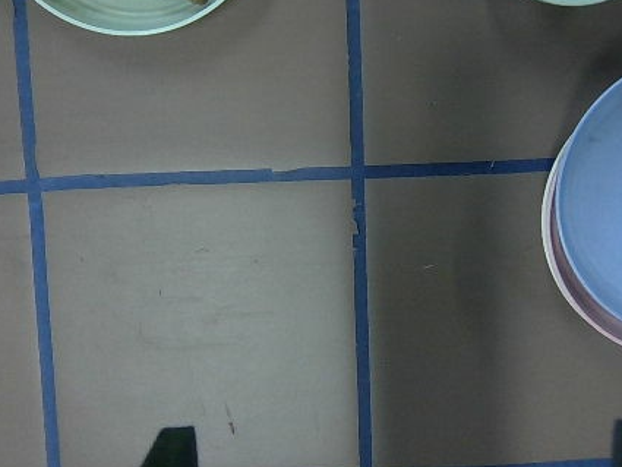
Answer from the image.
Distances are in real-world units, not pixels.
The spot at pixel column 22, row 335 and the spot at pixel column 5, row 454 sit about 9.5 centimetres from each other.
As far as I can tell, the spot at pixel column 22, row 335 is 53.1 centimetres from the camera.
The estimated depth of the spot at pixel column 5, row 454 from the camera is 54.6 centimetres.
From the viewpoint of this photo, the spot at pixel column 280, row 372 is 53.0 centimetres away.
As the crow flies, the spot at pixel column 62, row 334 to the spot at pixel column 343, row 172 is 24.6 centimetres.
The spot at pixel column 182, row 123 appears at a camera distance of 50.4 centimetres.
The spot at pixel column 343, row 172 lies at roughly 50.6 centimetres from the camera.
